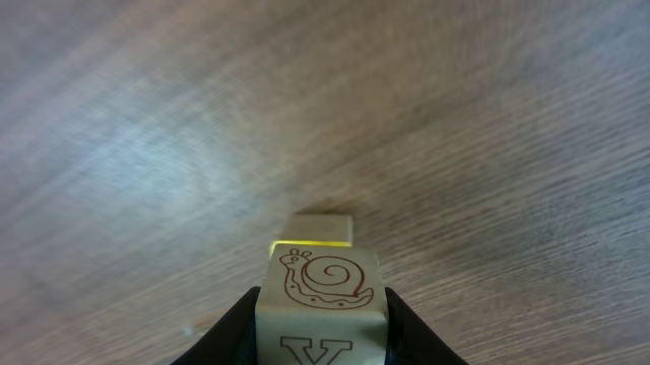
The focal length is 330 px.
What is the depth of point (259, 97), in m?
0.145
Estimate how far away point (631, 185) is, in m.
0.137
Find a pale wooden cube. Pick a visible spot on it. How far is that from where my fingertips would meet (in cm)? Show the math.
Where the fingertips would meet: pixel (321, 302), depth ≈ 9.5 cm
Pale wooden cube: pixel (321, 309), depth ≈ 7.6 cm
Ahead = object depth − fingertip depth = 7.6 − 9.5 = -1.9 cm
Right of the fingertips ≈ 0.0 cm
Down from the fingertips ≈ -0.5 cm
Total distance = √(ahead² + right² + down²) = √((-1.9)² + 0.0² + (-0.5)²) = 2.0 cm
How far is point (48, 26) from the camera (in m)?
0.147
